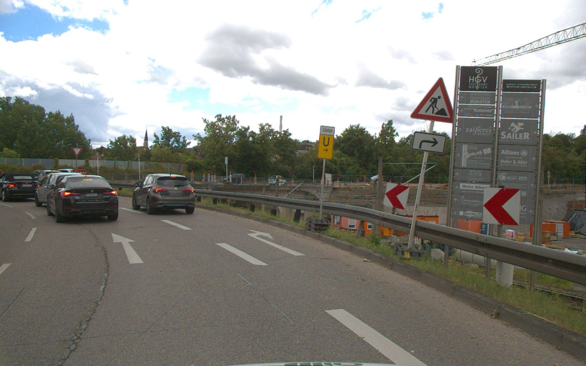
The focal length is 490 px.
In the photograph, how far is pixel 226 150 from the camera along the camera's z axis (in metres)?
79.5

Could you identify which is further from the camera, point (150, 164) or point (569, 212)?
point (569, 212)

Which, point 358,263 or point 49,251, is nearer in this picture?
point 358,263

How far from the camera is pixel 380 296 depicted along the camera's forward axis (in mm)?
6409

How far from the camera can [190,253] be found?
9822 millimetres

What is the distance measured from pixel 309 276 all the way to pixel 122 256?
3.99 m

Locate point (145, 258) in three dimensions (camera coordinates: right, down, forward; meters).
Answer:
(-2.86, 1.40, 9.27)

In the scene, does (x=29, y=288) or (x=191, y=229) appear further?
(x=191, y=229)

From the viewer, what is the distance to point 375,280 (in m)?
7.51

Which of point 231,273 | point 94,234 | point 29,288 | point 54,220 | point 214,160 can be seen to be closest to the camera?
point 29,288

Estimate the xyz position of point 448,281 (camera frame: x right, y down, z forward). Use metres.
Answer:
(2.08, 1.33, 6.81)

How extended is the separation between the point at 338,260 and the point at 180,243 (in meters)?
4.04

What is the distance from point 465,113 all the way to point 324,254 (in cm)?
373

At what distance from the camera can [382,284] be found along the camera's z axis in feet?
23.4

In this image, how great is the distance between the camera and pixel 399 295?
257 inches

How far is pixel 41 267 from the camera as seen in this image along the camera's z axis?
8465mm

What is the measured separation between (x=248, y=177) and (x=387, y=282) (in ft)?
229

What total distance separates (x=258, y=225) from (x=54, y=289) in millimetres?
9031

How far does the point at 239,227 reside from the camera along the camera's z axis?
48.7 feet

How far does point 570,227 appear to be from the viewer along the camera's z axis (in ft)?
238

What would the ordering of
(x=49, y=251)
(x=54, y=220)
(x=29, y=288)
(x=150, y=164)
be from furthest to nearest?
1. (x=150, y=164)
2. (x=54, y=220)
3. (x=49, y=251)
4. (x=29, y=288)

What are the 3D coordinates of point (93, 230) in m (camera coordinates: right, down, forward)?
(-5.80, 1.36, 13.96)

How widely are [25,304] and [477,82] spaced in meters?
7.46
